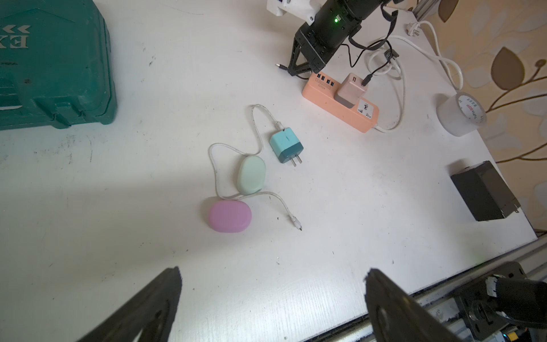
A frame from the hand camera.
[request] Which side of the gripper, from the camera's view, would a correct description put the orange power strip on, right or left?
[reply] right
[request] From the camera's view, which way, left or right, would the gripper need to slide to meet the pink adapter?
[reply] right
